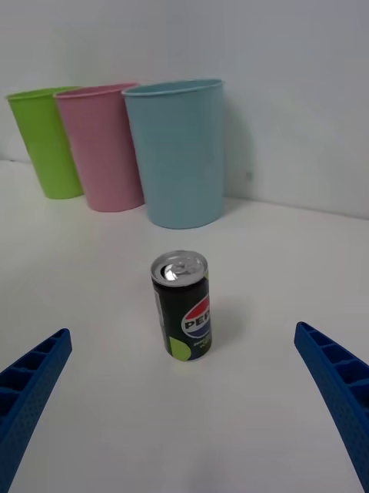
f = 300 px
[request] How wide is the can @ [182, 306] where the fingers would close on it?
[reply] 48 millimetres
[request] Measure the can @ [182, 306] for me, longest side.
[reply] 112 millimetres
[request] For this image, determine the depth of the can @ [182, 306].
[reply] 264 millimetres
